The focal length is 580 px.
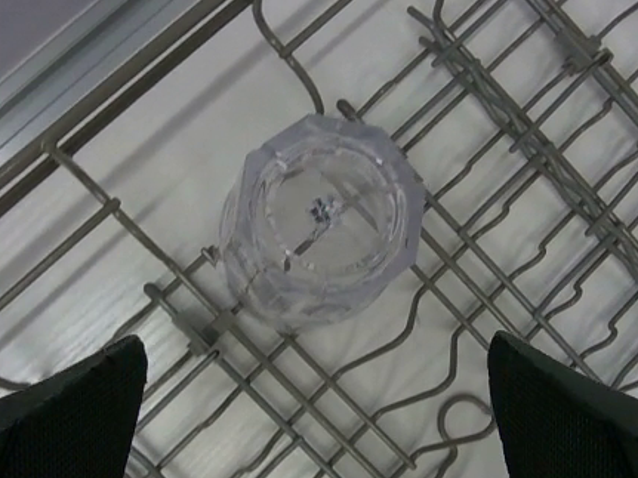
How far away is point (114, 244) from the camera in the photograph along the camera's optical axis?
0.275 meters

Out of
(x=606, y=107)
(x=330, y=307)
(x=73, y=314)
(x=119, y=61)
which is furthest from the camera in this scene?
(x=606, y=107)

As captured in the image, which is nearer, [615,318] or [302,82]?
[302,82]

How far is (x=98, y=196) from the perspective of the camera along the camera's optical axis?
0.238m

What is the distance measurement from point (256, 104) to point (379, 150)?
0.368 feet

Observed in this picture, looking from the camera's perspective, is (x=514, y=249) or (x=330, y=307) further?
(x=514, y=249)

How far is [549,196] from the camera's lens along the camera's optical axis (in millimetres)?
311

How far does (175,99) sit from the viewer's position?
289 mm

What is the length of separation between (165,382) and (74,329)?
0.049m

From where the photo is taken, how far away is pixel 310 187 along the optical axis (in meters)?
0.199

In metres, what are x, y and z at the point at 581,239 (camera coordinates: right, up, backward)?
(0.141, 0.000, -0.311)

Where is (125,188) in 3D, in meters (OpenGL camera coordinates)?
(-0.093, 0.024, -0.279)

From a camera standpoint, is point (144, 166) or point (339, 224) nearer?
point (339, 224)

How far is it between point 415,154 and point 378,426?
139mm

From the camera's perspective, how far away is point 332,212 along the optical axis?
19.9cm

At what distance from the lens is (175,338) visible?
273 mm

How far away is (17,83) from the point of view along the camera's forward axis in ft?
0.949

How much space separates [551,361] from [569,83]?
0.243 m

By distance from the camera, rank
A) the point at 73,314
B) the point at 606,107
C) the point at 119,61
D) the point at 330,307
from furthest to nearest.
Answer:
the point at 606,107 > the point at 119,61 > the point at 73,314 > the point at 330,307

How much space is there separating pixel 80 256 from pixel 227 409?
0.328 ft

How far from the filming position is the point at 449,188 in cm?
29.9

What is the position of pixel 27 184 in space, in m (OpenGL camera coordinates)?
(-0.111, 0.021, -0.221)

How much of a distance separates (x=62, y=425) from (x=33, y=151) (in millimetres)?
129
